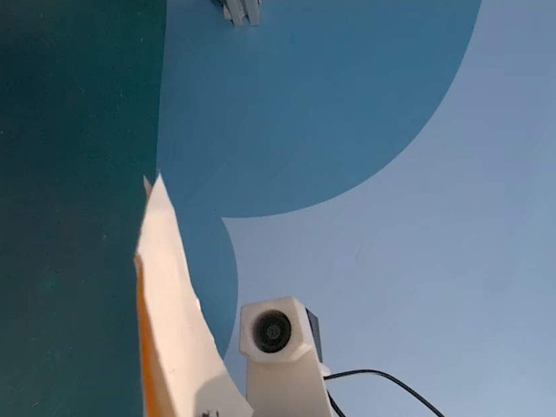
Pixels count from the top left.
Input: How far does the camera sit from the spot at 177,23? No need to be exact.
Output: about 54 cm
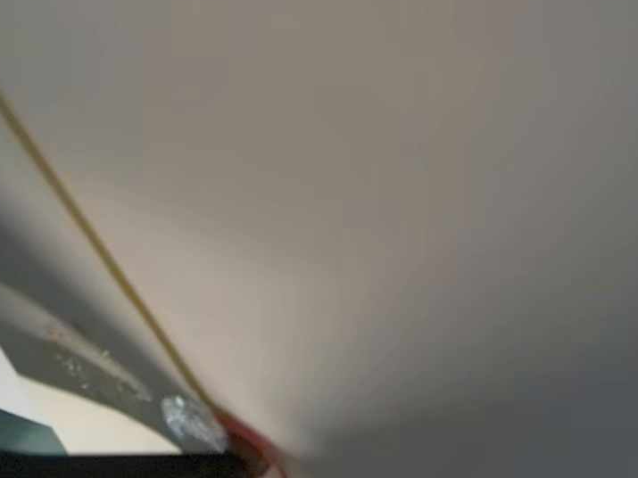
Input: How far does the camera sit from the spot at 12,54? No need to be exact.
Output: about 6 cm
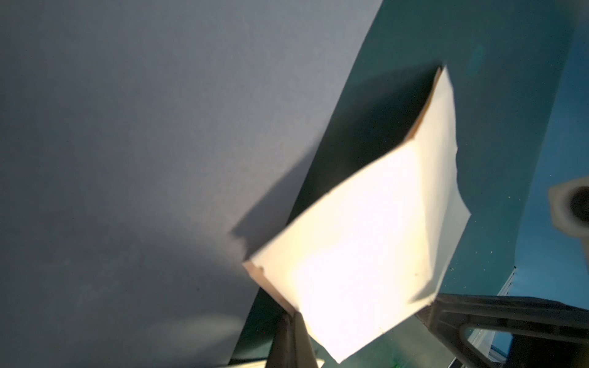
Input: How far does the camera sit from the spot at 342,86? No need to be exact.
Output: about 7 cm
